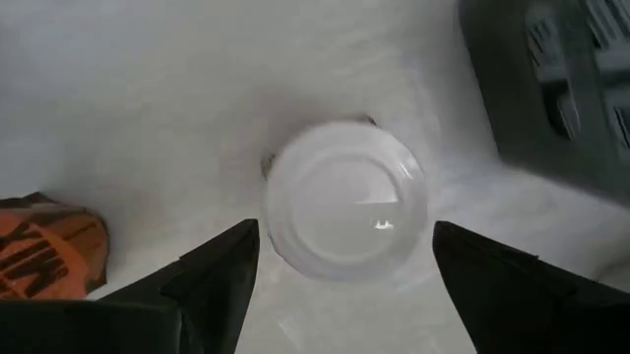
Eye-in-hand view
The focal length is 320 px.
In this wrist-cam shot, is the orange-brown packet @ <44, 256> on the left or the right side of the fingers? Left, judging by the image.
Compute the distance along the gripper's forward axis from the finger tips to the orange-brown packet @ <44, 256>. The orange-brown packet @ <44, 256> is 3.0 centimetres ahead.
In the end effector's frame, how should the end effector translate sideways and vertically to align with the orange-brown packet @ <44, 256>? Move 13.9 centimetres left and 3.0 centimetres down.
